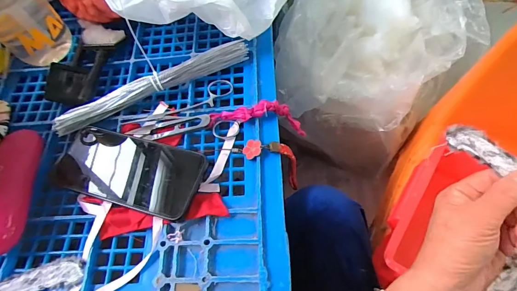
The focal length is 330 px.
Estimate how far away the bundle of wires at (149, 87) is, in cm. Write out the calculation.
Edge pixels: (52, 127), (246, 46)
Real span ≈ 27.0 cm
Span in the image = √((246 - 52)² + (127 - 46)²) = 210 px
Depth = focal length · real span / span in the image = 330 · 27.0 / 210 = 42.4 cm
